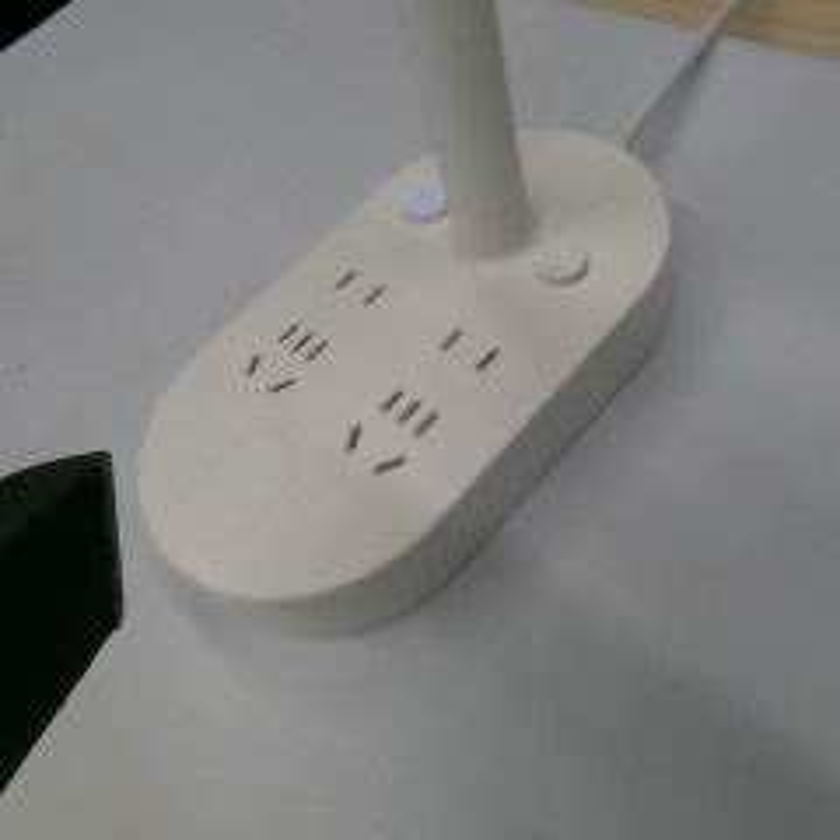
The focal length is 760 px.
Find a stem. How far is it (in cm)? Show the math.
Position in the image: (463, 113)
Endpoints: (429, 132), (512, 118)
Apparent span = sqrt((512 - 429)^2 + (132 - 118)^2) = 84 px
Actual span ≈ 2.1 cm
Depth = focal length * actual span / apparent span = 760 * 2.1 / 84 = 19.0 cm
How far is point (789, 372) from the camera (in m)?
0.21
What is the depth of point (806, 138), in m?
0.26
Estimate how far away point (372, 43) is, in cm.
35.7
